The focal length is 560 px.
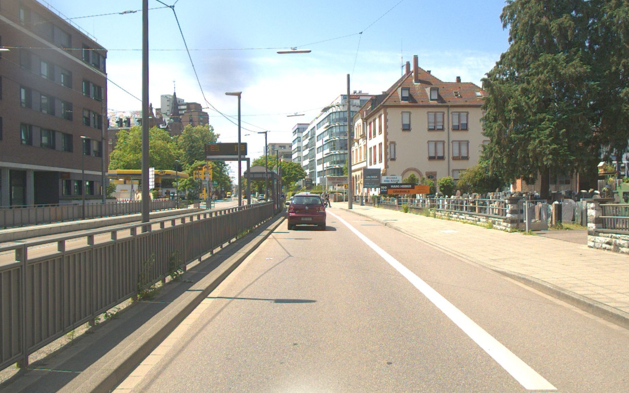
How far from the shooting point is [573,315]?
6963mm

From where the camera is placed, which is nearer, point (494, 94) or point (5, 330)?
point (5, 330)

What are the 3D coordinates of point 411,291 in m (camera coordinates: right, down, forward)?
(1.46, 1.37, 8.52)

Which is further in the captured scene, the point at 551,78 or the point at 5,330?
the point at 551,78

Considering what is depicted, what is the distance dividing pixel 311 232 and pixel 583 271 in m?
12.7

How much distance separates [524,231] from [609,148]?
12332mm

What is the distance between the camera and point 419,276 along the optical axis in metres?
10.1

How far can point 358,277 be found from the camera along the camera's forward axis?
10165 mm

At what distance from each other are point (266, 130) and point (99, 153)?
125ft

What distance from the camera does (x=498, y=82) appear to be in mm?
27687

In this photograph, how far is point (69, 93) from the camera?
54544 millimetres

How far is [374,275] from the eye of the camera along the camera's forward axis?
10.2 meters

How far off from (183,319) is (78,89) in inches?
2197

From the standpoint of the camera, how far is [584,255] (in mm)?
12058

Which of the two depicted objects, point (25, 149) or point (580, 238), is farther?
point (25, 149)

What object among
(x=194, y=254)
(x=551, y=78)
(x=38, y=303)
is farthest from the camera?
(x=551, y=78)

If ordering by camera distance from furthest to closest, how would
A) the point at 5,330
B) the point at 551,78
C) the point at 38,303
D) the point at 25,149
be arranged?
1. the point at 25,149
2. the point at 551,78
3. the point at 38,303
4. the point at 5,330

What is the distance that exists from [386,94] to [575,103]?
172 ft

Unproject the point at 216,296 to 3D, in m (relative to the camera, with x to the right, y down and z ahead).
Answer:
(-1.38, 1.34, 8.00)

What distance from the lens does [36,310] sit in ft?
15.6

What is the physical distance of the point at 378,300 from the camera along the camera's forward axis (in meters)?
7.73

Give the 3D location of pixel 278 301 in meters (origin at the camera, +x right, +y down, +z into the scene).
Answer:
(-0.48, 1.34, 7.63)

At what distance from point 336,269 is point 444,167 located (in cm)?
5876
